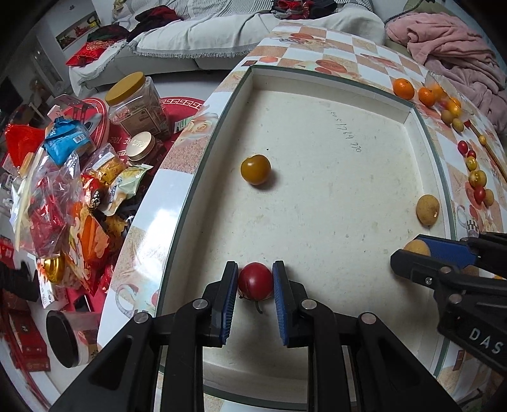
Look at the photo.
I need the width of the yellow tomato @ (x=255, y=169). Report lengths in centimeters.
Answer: approx. 2.3 cm
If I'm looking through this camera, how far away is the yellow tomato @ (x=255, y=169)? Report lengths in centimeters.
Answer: approx. 13.9 cm
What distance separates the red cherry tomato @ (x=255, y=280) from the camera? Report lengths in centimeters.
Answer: approx. 11.1 cm
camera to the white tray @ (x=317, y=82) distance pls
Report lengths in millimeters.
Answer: approx. 181 mm
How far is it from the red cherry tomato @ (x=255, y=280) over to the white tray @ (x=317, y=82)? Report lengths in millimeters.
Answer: approx. 218 mm
